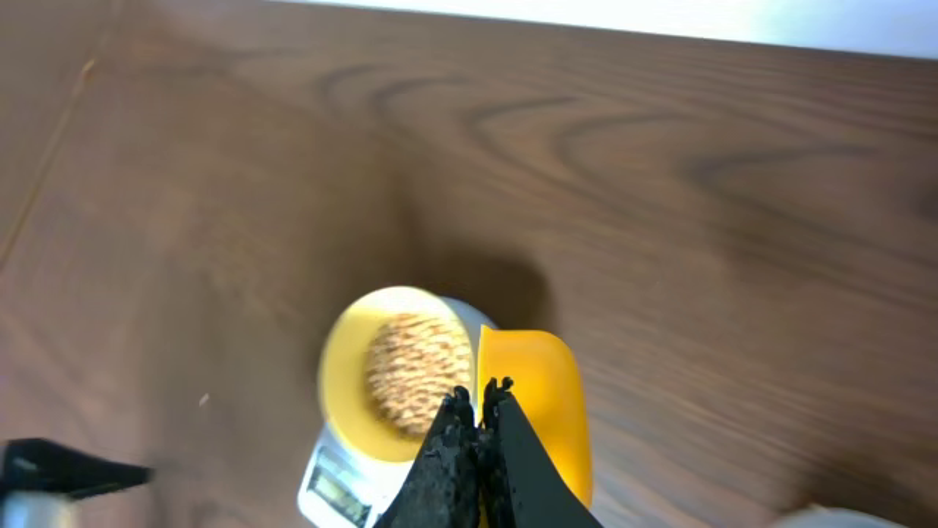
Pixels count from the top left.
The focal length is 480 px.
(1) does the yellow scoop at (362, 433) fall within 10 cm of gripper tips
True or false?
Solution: false
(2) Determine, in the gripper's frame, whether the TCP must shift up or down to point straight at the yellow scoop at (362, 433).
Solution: down
